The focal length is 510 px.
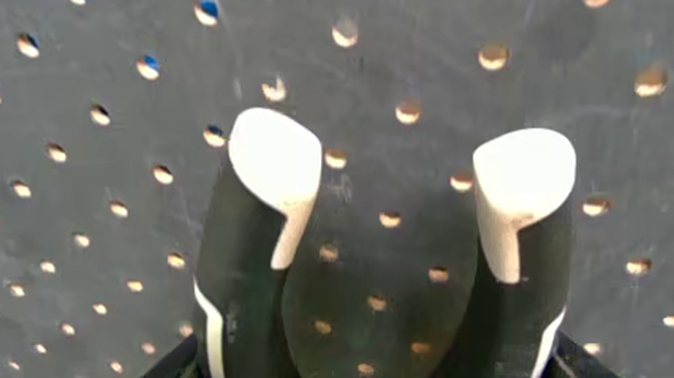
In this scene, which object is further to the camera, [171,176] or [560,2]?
[171,176]

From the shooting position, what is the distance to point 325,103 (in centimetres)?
9.5

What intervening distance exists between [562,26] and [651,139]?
26 mm

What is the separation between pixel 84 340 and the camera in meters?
0.16

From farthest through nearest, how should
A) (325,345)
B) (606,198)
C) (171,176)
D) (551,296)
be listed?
1. (325,345)
2. (171,176)
3. (606,198)
4. (551,296)

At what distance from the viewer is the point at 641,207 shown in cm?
9.1

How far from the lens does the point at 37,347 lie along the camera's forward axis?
172 mm

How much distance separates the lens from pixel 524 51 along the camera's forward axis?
0.264 feet

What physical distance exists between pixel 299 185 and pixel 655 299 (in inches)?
3.21

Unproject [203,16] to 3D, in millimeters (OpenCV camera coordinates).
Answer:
(-24, -31, 91)

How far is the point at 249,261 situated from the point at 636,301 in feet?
0.27

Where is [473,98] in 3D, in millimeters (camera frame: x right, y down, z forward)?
(24, -16, 87)

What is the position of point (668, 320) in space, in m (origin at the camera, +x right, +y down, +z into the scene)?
(0.070, 0.028, 0.105)

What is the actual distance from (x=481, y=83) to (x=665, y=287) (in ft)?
0.19

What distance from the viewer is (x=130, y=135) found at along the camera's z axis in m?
0.11

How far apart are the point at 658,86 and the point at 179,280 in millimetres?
115

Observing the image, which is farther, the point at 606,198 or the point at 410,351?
the point at 410,351

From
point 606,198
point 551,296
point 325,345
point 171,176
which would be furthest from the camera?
point 325,345

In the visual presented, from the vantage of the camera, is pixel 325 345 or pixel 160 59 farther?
pixel 325 345

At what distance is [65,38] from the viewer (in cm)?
10.1

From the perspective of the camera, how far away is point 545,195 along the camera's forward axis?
0.211 ft

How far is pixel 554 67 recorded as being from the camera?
0.08 m
